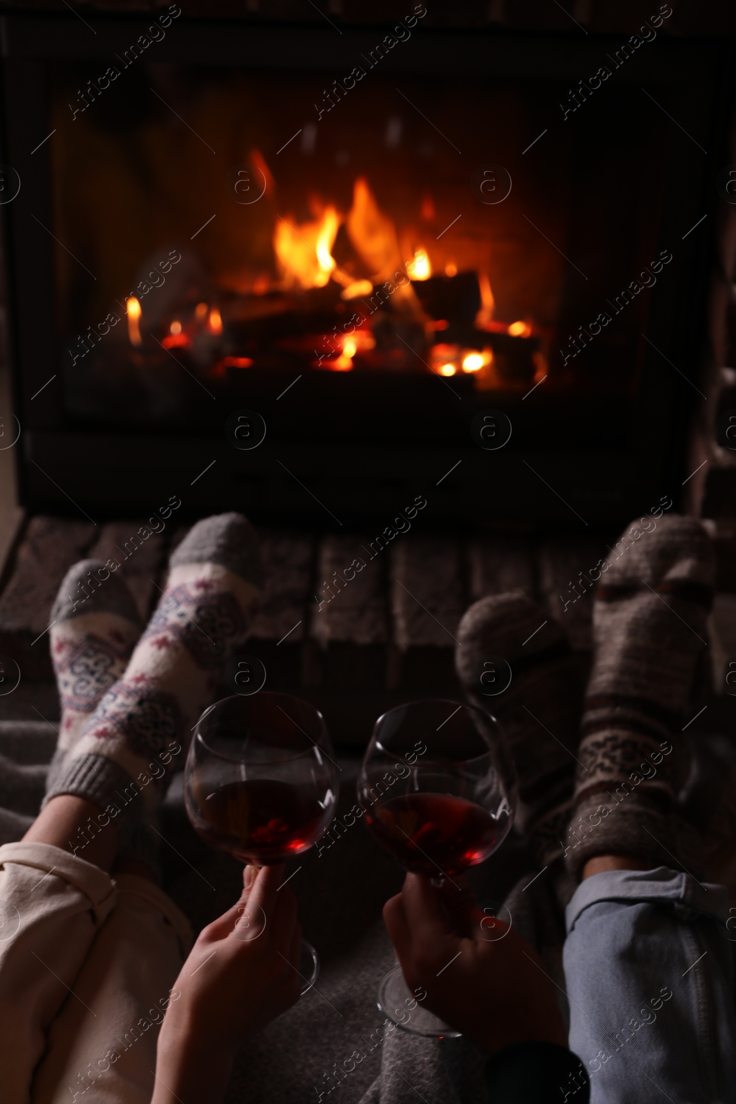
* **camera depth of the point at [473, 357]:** 1.45 meters
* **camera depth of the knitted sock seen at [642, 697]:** 1.24 meters
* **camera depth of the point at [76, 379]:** 1.48 meters
